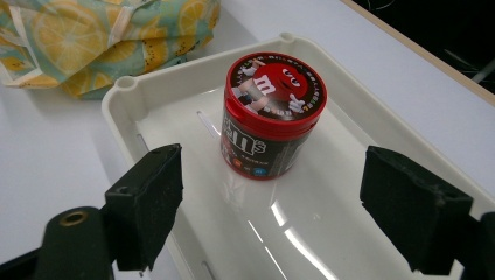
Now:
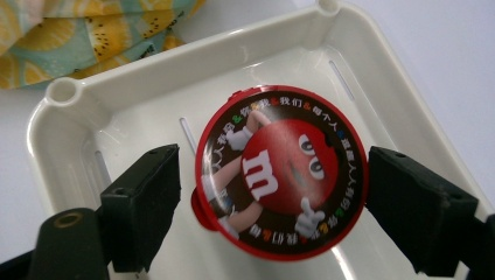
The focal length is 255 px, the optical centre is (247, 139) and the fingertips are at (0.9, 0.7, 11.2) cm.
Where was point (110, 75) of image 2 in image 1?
[155, 74]
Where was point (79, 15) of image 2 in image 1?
[141, 37]
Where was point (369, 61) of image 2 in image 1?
[321, 67]
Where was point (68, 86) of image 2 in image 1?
[129, 80]
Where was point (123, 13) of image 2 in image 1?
[166, 37]
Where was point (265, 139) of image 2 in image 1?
[264, 70]
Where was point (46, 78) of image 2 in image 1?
[109, 82]
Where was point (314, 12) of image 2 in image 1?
[279, 41]
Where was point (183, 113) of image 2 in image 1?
[200, 108]
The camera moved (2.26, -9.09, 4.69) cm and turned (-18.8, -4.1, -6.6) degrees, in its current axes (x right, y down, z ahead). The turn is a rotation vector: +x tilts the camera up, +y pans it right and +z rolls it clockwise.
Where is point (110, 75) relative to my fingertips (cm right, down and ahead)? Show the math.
Match in image 1: (155, 74)
Lens distortion: small
With the camera's turn undone = (155, 74) rotated by (18.8, 4.1, 6.6) degrees = (177, -35)
Parallax in y = -35 - 75 = -110 px
Pixels from centre = -35 - 139 = -174 px
Depth = (focal length * move down - pixels from centre * move ahead) / parallax = (255 * (-9.09) - (-174) * 4.69) / (-110) = (-2317.95 - (-816.06)) / (-110) = -1501.89 / (-110) = 13.7 cm
Right of the camera = (x - centre x) * depth / focal length = (110 - 247) * 13.7 / 255 = -7.4 cm
Down from the camera = (y - centre y) * depth / focal length = (75 - 139) * 13.7 / 255 = -3.4 cm
Offset = (right, down, depth) - fingertips = (-7.4, -3.4, 13.7) - (0.9, 0.7, 11.2) = (-8.3, -4.1, 2.5) cm
Would the fingertips close on that exact spot? no
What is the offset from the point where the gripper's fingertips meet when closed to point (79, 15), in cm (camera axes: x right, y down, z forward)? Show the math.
Match in image 1: (141, 37)
Lens distortion: small
With the camera's turn undone = (141, 37) rotated by (18.8, 4.1, 6.6) degrees = (161, -88)
Parallax in y = -88 - 15 = -103 px
Pixels from centre = -88 - 139 = -227 px
Depth = (focal length * move down - pixels from centre * move ahead) / parallax = (255 * (-9.09) - (-227) * 4.69) / (-103) = (-2317.95 - (-1064.63)) / (-103) = -1253.32 / (-103) = 12.2 cm
Right of the camera = (x - centre x) * depth / focal length = (79 - 247) * 12.2 / 255 = -8.0 cm
Down from the camera = (y - centre y) * depth / focal length = (15 - 139) * 12.2 / 255 = -5.9 cm
Offset = (right, down, depth) - fingertips = (-8.0, -5.9, 12.2) - (0.9, 0.7, 11.2) = (-8.9, -6.6, 1.0) cm
Would the fingertips close on that exact spot? no
